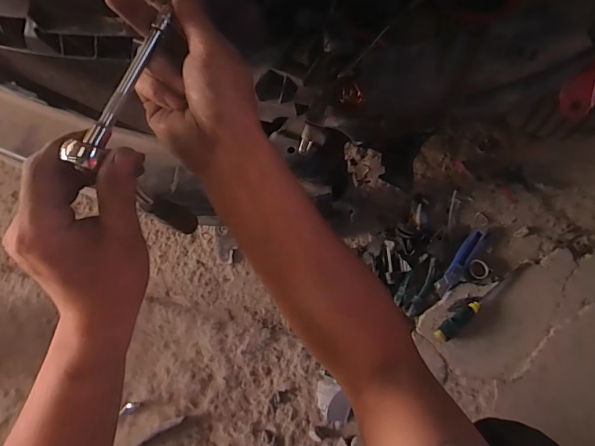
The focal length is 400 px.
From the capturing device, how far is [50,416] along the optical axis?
28.6 cm

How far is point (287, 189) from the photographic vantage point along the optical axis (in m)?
0.291

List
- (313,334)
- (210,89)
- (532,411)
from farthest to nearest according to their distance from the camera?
(532,411) > (313,334) > (210,89)

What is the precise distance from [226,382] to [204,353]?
0.070 meters

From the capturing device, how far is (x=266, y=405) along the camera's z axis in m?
0.767

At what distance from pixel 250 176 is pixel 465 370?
630 millimetres

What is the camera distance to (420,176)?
884 mm

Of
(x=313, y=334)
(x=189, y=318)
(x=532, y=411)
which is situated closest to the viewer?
(x=313, y=334)

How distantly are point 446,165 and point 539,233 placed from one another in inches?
9.64

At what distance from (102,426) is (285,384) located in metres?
0.502

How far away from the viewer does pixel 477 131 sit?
887 millimetres

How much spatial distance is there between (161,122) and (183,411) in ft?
2.154

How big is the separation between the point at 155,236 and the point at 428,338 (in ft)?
2.023

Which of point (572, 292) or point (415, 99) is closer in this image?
point (415, 99)

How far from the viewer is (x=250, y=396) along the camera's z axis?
778 mm

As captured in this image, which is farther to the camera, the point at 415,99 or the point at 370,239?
the point at 370,239

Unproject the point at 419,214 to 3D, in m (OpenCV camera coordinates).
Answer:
(0.266, -0.020, 0.838)

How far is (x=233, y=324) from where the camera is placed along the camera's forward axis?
2.717 ft

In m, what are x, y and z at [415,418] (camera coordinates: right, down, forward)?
(0.088, 0.144, 0.297)

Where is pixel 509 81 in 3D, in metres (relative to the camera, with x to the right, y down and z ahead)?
(0.182, -0.122, 0.317)

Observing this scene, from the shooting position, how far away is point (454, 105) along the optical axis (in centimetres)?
33.5

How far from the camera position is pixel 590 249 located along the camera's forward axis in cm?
75.7

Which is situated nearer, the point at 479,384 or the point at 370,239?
the point at 479,384
